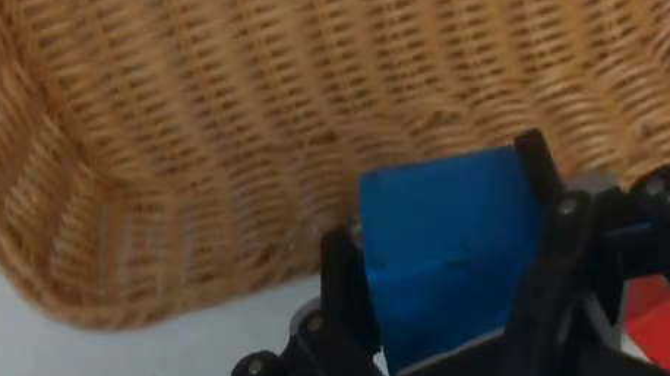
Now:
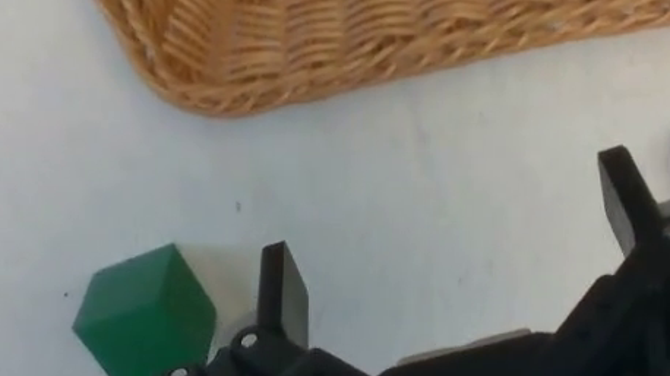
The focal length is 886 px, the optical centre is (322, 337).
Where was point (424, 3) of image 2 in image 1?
[308, 207]
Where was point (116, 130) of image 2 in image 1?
[23, 325]
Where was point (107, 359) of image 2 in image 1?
out of view
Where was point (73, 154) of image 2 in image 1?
out of view
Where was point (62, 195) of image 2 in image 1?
out of view
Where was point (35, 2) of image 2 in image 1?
out of view
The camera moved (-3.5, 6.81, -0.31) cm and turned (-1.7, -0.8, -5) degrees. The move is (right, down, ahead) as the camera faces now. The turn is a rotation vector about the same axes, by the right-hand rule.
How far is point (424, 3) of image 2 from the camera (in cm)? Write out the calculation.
Same point in image 1: (308, 207)
Lens distortion: small
Corrected for the turn = (308, 207) rotated by (1.7, 0.8, 5) degrees = (333, 180)
Shift in y = 180 − 3 = 177 px
Pixels from centre = 180 − 337 = -157 px
Depth = (focal length × move down − pixels from centre × move ahead) / shift = (886 × 6.81 − (-157) × (-0.31)) / 177 = (6033.66 − 48.67) / 177 = 5984.99 / 177 = 33.8 cm
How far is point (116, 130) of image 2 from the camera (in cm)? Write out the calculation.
Same point in image 1: (23, 325)
Lens distortion: small
Corrected for the turn = (23, 325) rotated by (1.7, 0.8, 5) degrees = (40, 273)
Shift in y = 273 − 130 = 143 px
Pixels from centre = 273 − 337 = -64 px
Depth = (focal length × move down − pixels from centre × move ahead) / shift = (886 × 6.81 − (-64) × (-0.31)) / 143 = (6033.66 − 19.84) / 143 = 6013.82 / 143 = 42.1 cm
